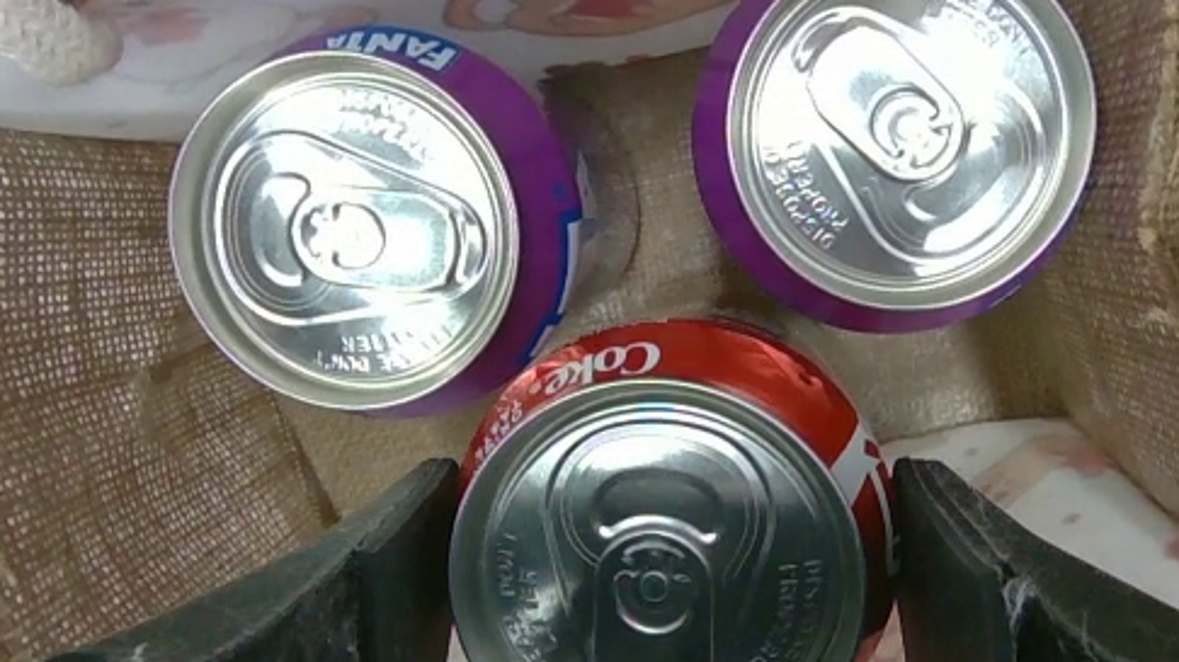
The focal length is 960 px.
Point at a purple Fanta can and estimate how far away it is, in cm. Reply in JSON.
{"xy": [389, 234], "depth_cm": 14.4}
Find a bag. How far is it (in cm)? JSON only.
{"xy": [124, 476], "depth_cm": 19.2}
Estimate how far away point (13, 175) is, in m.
0.169
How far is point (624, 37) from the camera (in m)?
0.219
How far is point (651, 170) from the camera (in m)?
0.253
